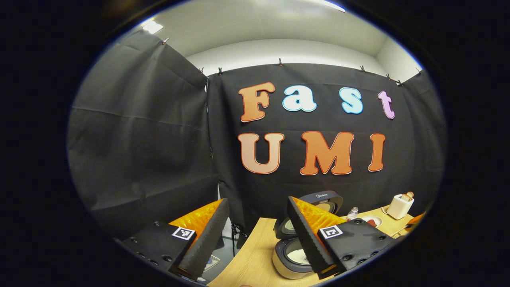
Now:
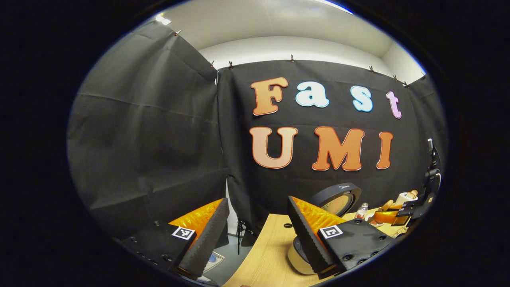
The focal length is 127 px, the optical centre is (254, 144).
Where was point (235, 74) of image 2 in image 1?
[224, 81]
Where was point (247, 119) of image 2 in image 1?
[235, 126]
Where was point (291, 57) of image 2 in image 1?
[279, 61]
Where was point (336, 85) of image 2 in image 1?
[324, 88]
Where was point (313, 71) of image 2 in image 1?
[301, 74]
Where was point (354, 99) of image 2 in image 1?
[343, 101]
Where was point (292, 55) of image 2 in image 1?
[280, 58]
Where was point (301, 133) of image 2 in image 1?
[287, 138]
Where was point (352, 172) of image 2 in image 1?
[341, 176]
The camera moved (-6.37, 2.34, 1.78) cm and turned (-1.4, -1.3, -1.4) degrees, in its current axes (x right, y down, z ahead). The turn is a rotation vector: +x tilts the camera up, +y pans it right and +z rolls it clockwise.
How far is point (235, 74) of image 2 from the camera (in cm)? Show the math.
Same point in image 1: (224, 81)
Lens distortion: too large to triangulate
Depth by eye ≈ 93.9 cm
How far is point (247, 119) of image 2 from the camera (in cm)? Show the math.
Same point in image 1: (235, 126)
Lens distortion: small
With the camera's turn undone = (235, 126) rotated by (1.4, 1.3, 1.4) degrees = (238, 122)
Parallax in x = 238 - 247 = -9 px, too small to triangulate
Depth by eye ≈ 91.5 cm
